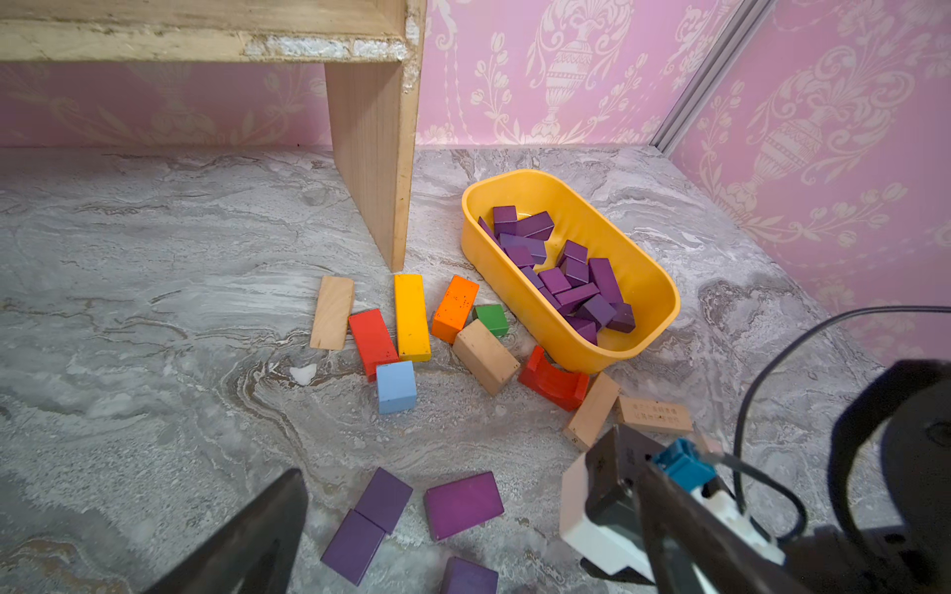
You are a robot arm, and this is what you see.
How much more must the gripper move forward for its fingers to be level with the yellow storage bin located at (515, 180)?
38.2 centimetres
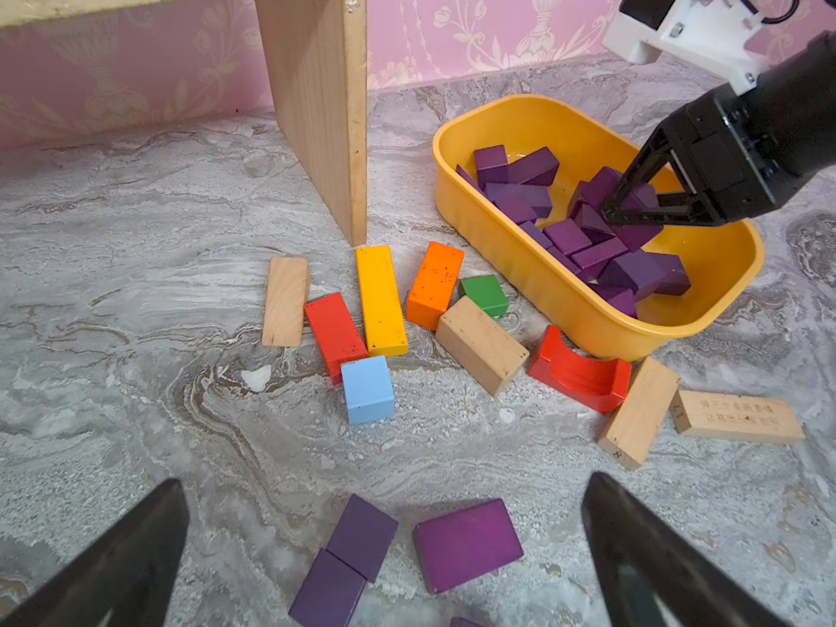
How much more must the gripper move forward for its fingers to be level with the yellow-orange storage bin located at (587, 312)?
16.7 centimetres
